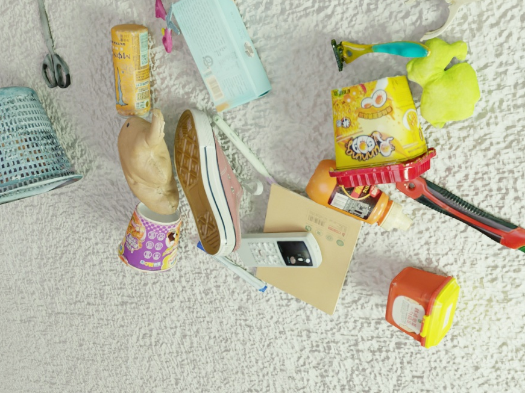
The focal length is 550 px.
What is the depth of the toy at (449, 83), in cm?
66.0
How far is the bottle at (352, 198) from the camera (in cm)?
77.0
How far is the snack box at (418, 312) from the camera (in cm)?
77.3
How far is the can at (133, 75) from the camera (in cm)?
89.9
